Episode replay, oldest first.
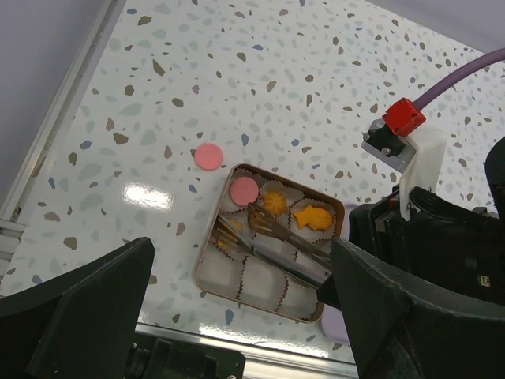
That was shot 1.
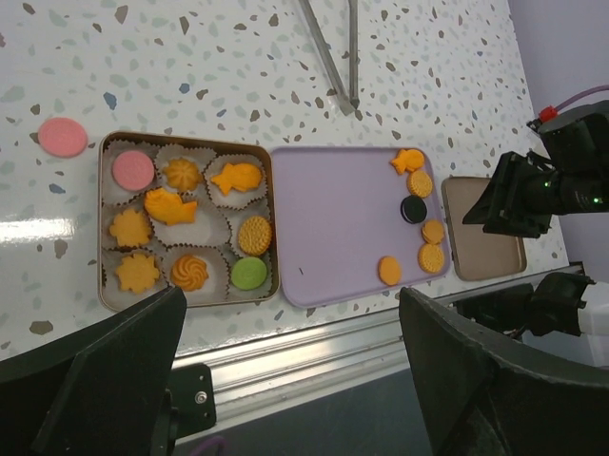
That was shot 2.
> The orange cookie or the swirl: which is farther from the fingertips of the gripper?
orange cookie
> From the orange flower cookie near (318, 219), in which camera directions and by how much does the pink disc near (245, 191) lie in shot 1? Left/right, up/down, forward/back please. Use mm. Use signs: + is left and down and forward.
[115, -44, -22]
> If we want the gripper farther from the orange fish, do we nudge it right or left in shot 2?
right
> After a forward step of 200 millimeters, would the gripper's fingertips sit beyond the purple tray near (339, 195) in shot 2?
No.
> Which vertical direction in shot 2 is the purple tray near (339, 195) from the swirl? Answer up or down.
up
